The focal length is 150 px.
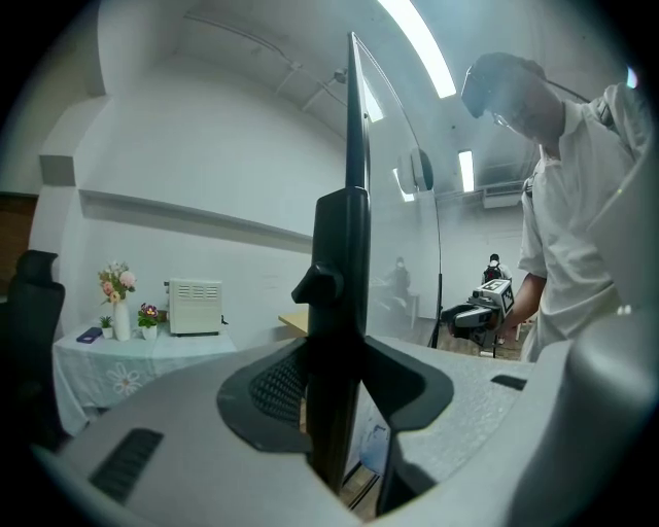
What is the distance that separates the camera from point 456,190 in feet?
9.953

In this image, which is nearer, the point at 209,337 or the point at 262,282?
the point at 209,337

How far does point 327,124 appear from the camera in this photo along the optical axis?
174.1cm

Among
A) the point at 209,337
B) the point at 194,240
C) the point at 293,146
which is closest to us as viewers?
the point at 209,337

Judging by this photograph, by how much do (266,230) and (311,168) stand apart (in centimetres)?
90.6

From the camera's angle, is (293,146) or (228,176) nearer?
(228,176)

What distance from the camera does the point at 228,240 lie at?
43.53 inches

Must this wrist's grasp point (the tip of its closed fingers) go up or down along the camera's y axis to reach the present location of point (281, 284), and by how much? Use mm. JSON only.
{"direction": "down", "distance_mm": 159}

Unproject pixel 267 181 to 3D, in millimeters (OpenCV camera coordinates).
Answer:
(-585, -740, 1270)

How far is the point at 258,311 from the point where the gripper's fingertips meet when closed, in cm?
140.6

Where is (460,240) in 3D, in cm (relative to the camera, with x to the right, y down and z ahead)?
(339.5, -58.7, 338.9)

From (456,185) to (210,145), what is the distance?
4.556 metres

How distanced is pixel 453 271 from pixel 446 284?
1.306ft

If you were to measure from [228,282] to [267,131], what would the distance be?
148.7 centimetres

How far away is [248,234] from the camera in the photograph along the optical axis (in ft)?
4.030

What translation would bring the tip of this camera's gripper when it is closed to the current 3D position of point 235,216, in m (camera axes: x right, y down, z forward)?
(-0.763, -0.416, 0.977)

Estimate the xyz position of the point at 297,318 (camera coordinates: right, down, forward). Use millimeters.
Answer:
(-295, 483, 1282)

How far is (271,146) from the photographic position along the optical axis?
1.264m

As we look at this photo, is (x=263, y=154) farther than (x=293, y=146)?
No

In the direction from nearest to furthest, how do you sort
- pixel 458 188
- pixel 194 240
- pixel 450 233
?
pixel 194 240 → pixel 458 188 → pixel 450 233

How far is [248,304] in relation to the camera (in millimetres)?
1229

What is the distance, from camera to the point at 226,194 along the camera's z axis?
3.347 ft

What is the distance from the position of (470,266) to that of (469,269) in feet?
0.273

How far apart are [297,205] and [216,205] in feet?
2.458

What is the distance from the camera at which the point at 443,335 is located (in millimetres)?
2592

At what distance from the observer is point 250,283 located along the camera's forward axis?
4.093 feet

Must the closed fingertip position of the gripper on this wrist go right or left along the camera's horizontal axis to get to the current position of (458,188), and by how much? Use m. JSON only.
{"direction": "right", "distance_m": 3.129}
